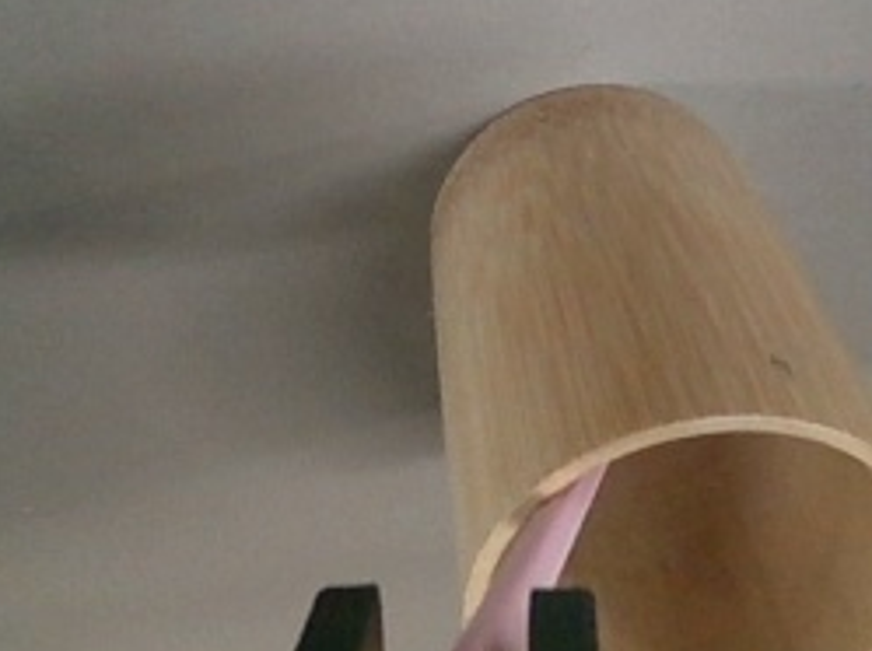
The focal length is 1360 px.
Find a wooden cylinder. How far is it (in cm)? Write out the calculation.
Position in the image: (635, 330)
Edges: (461, 539), (831, 332)
Size in the image = √((831 − 461)² + (539 − 332)²) = 424 px
Physical size ≈ 7.3 cm
Distance from the camera = focal length × physical size ÷ size in the image = 1360 × 7.3 ÷ 424 = 23.4 cm
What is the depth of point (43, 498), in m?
0.35
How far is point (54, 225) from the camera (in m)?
0.31
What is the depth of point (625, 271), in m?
0.24
